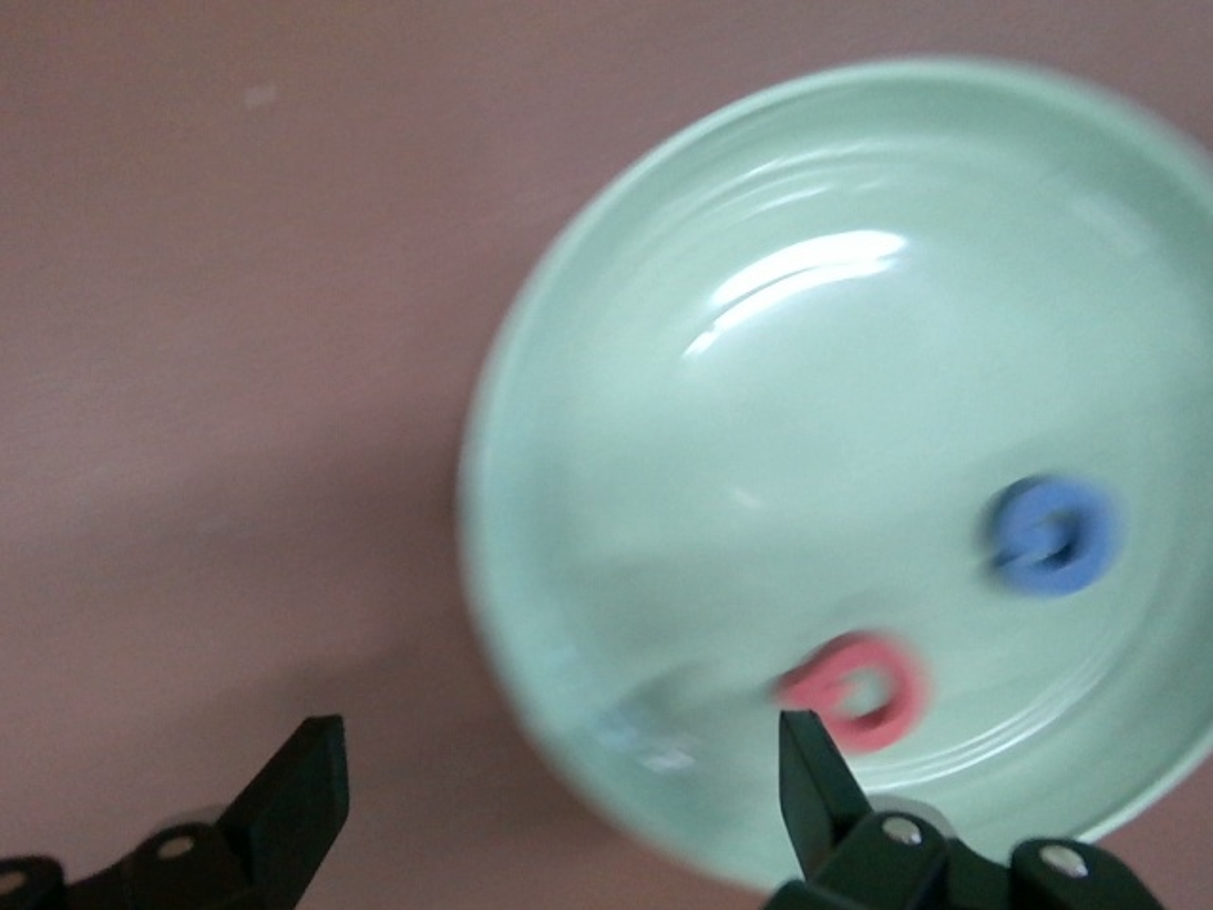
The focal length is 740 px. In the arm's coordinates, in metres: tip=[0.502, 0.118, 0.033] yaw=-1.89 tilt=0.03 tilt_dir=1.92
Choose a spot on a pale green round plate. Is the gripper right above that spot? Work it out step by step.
Pale green round plate: pixel (895, 292)
Going straight down, the gripper lands at: (568, 689)
Error right in the image ~ 0.083 m
Error up in the image ~ 0.096 m
Image right, in the arm's axes = (cos(yaw), sin(yaw)) = (cos(-1.89), sin(-1.89)) = (-0.314, -0.949)
Image up, in the arm's axes = (-sin(yaw), cos(yaw)) = (0.949, -0.314)
Move = error right * image right + error up * image up = 0.083 * (-0.314, -0.949) + 0.096 * (0.949, -0.314) = (0.065, -0.109) m
New position = tip + move = (0.502, 0.118) + (0.065, -0.109) = (0.567, 0.009) m
Distance to move = sqrt(0.065**2 + (-0.109)**2) = 0.127 m
Lined up (within 0.02 m)? 0.127 >= 0.02, so no
